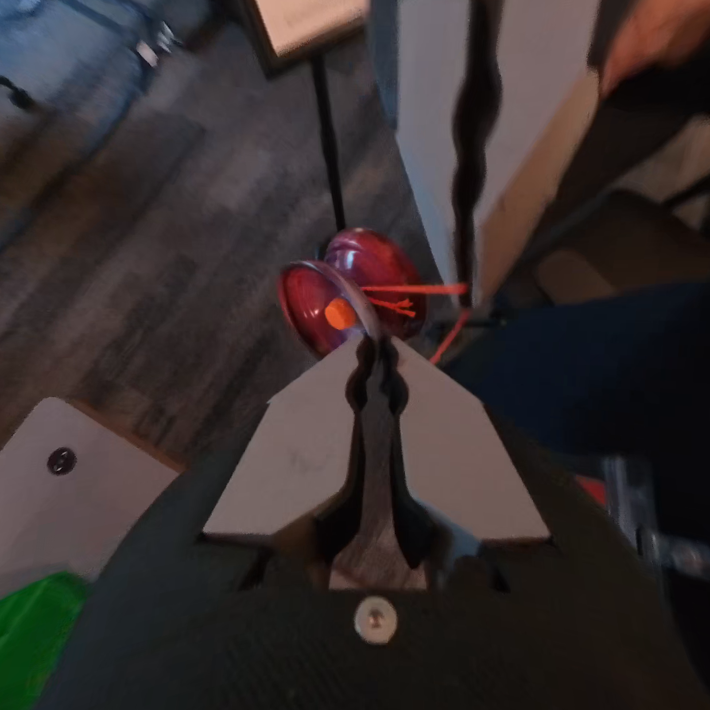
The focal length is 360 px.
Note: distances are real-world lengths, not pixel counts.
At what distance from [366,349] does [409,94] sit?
87 mm

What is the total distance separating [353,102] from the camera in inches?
60.95

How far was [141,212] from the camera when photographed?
1469mm

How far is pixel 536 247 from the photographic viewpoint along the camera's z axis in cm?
85.0

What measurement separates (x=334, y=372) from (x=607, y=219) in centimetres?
102.0

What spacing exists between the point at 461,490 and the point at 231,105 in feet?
6.253

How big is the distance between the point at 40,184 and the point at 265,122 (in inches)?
35.65

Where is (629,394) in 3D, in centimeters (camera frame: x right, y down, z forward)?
(15.5, 2.3, 18.8)

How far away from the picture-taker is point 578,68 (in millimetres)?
92

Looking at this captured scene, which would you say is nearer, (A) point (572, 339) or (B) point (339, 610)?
(B) point (339, 610)

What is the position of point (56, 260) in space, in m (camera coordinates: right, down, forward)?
(-1.101, -0.342, 1.435)

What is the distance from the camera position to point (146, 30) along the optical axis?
168.4cm

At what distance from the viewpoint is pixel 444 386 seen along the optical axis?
100mm

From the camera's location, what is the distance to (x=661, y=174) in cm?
137.6

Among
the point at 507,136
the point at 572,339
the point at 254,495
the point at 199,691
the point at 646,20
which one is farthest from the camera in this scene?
the point at 572,339

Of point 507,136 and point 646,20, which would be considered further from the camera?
point 646,20

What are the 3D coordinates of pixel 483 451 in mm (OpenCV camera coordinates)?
(30, 22, 78)

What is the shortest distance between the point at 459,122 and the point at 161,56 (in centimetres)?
211.6

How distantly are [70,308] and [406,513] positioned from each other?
1.682 metres

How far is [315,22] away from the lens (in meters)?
0.511

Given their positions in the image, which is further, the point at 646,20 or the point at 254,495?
the point at 646,20

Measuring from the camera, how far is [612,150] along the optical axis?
614 millimetres

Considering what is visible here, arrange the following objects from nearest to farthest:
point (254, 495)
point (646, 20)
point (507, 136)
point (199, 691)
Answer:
point (199, 691), point (254, 495), point (507, 136), point (646, 20)
